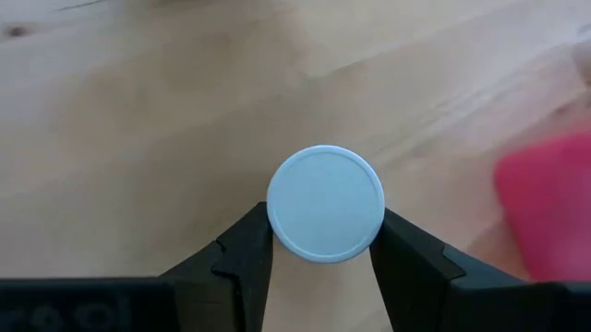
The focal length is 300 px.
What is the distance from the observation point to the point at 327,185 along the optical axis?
0.312 ft

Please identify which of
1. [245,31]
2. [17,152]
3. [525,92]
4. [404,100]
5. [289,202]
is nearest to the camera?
[289,202]

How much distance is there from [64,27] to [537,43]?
324mm

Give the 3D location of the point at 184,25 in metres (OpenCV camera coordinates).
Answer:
(-0.063, -0.080, 0.166)

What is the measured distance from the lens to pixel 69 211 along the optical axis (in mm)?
141

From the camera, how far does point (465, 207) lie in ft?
0.630

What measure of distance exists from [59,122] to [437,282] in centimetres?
17.3

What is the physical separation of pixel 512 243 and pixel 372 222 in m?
0.165

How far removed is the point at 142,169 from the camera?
15.1cm

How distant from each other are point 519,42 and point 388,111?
0.451ft

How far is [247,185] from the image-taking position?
163 mm

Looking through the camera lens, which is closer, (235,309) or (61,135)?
(235,309)

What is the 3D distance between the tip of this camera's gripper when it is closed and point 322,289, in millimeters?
66

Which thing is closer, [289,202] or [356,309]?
[289,202]

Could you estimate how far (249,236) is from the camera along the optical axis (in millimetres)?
79

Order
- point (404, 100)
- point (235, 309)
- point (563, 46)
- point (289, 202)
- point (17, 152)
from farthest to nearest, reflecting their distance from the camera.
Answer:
point (563, 46)
point (404, 100)
point (17, 152)
point (289, 202)
point (235, 309)

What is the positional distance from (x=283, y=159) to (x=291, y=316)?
8.3 centimetres

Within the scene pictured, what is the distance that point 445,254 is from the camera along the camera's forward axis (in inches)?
2.76

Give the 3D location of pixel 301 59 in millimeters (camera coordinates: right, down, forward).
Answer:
(2, -66, 180)

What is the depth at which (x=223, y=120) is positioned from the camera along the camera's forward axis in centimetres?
16.4

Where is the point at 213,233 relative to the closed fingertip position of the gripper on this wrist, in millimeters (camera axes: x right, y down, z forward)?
(-54, 15, 47)

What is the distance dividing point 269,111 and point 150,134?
64 mm

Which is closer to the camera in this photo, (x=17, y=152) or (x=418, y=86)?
(x=17, y=152)

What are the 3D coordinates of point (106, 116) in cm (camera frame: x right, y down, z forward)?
(-9.7, -2.6, 15.0)

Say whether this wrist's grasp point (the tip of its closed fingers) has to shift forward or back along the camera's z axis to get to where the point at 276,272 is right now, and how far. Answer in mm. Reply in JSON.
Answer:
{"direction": "forward", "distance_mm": 44}

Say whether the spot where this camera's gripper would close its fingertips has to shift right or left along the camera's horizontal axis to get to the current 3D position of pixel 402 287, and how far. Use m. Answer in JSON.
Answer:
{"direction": "right", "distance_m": 0.018}

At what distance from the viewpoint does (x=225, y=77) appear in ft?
0.549
